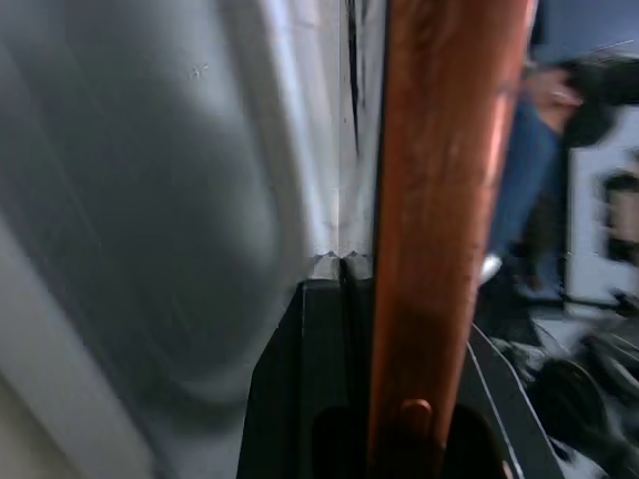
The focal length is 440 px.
Compute the depth of the spot at x=479, y=374 in camera coordinates.
66 millimeters
Camera-to-spot at x=317, y=395 range?
61 millimeters
Please give distance of the spot at x=317, y=395 from the spot at x=479, y=374.
25 millimeters
Roughly how far is the spot at x=257, y=454 from the spot at x=274, y=336 in the actual scene?
19 millimeters
I'm checking: the spot at x=274, y=336 further than 50 millimeters from the camera? Write 1 for yes and 0 for no.
1
If you stretched a string from the spot at x=245, y=468 straight to the spot at x=455, y=408, how long would it be?
30 millimeters
What depth does the camera see the spot at x=257, y=454 at?
58 millimeters
